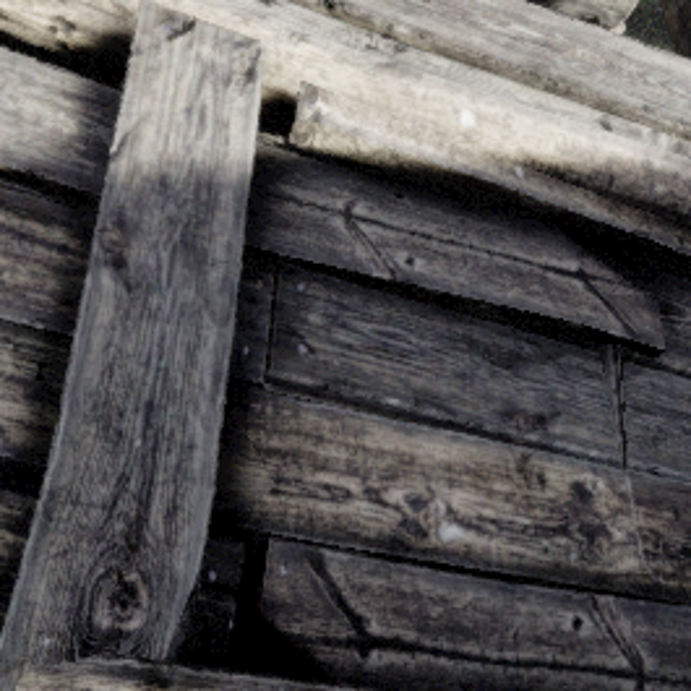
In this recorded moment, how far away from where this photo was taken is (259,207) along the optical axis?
2482mm

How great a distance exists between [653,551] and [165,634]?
147cm

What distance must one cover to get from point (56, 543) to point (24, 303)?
68cm

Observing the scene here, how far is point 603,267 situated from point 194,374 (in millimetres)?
1555

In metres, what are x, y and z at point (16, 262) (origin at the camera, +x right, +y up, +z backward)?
(-0.87, 0.21, -2.13)

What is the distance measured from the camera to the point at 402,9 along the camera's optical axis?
2.90 metres

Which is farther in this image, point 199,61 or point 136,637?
point 199,61

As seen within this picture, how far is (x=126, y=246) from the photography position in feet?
6.91

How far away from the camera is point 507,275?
2.72m

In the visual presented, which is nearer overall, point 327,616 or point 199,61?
point 327,616

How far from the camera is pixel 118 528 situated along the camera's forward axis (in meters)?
1.78

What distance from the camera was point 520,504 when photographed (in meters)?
2.38

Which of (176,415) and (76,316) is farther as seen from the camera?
(76,316)

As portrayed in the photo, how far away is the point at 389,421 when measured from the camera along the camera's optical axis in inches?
92.5

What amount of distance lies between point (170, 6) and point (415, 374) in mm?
1297

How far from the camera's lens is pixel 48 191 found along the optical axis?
7.47 feet

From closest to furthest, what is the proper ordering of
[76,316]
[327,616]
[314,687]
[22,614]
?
[22,614] → [314,687] → [327,616] → [76,316]

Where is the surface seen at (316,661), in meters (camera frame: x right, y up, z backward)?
(-0.07, -0.73, -1.87)

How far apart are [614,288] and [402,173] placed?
2.63 ft

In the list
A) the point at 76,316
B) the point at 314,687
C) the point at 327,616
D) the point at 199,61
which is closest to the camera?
the point at 314,687

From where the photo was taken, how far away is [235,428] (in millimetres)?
2171

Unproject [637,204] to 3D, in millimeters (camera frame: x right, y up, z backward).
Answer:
(991, 472, -3051)

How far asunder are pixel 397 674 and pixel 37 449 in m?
1.01
